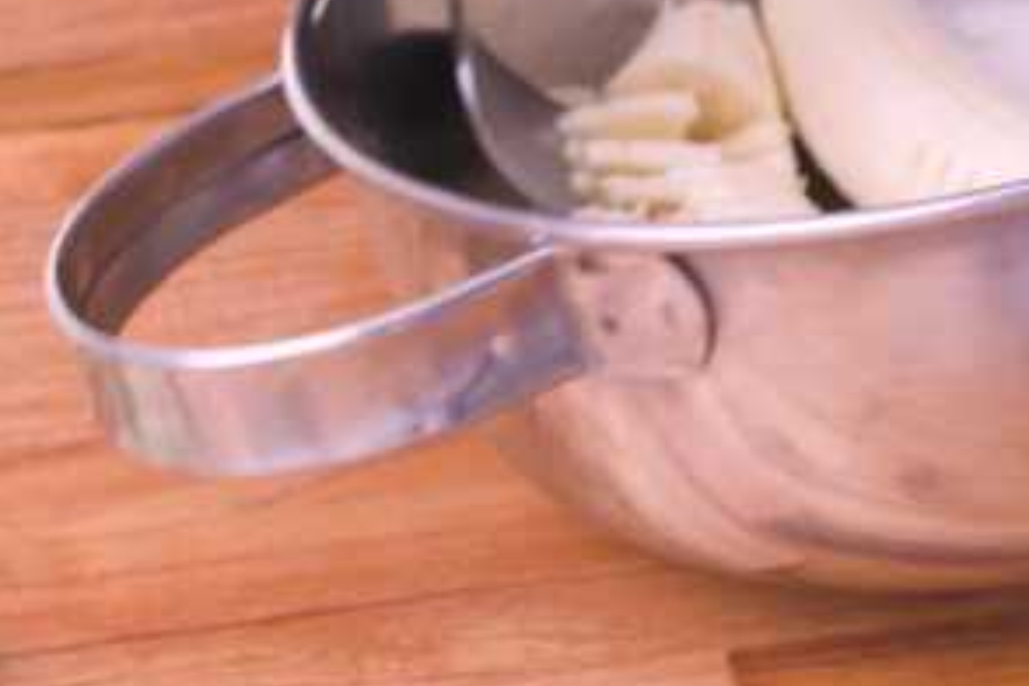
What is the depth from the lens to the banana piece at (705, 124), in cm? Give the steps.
Opposite edges: (559, 123), (791, 124)
Real span across the line of sight ≈ 5.0 cm
Apparent span = sqrt((791 - 559)^2 + (124 - 123)^2) = 232 px
Focal length ≈ 3650 px
Distance = focal length * real span / apparent span = 3650 * 5.0 / 232 = 78.7 cm
